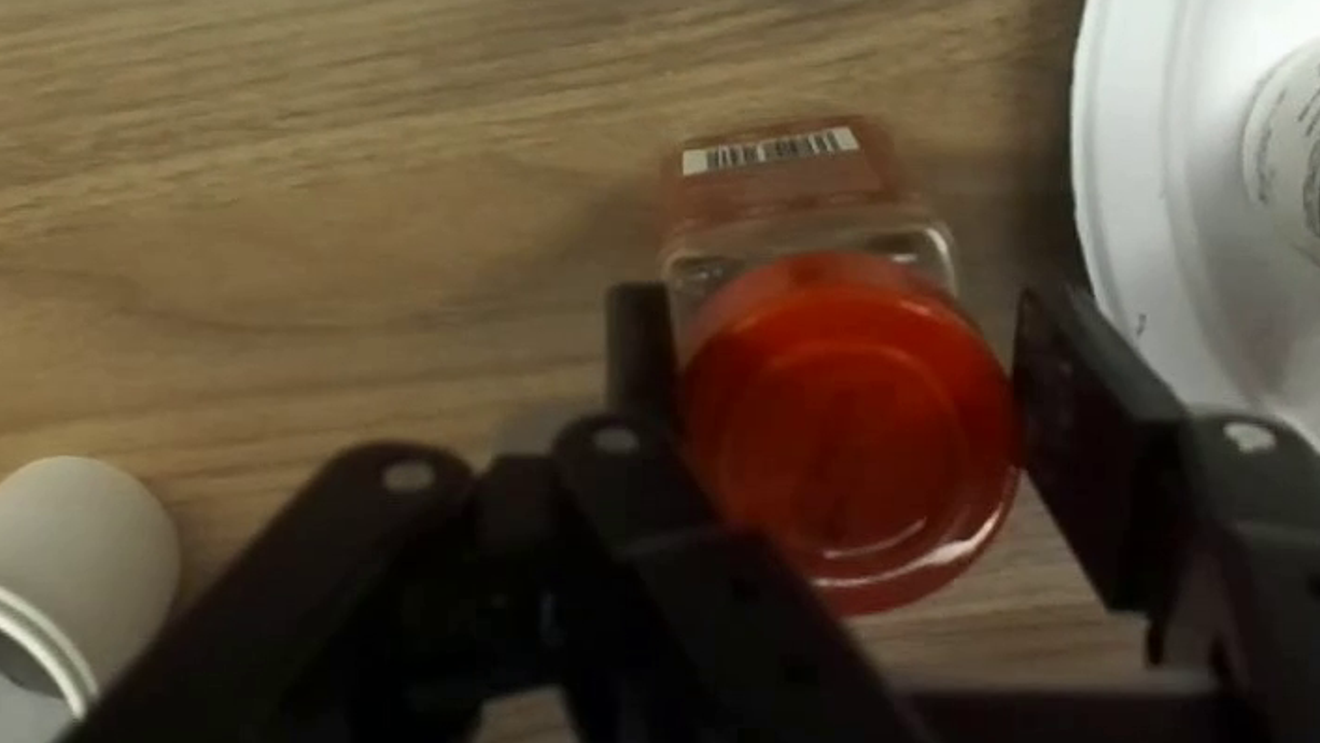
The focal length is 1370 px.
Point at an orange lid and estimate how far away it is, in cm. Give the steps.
Pixel: (848, 415)
Endpoints: (721, 291), (981, 551)
Apparent size = √((981 - 721)² + (551 - 291)²) = 368 px
Real size ≈ 4.4 cm
Depth = focal length · real size / apparent size = 1370 · 4.4 / 368 = 16.4 cm
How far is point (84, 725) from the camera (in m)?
0.090
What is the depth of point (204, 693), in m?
0.092
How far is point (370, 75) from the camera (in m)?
0.269
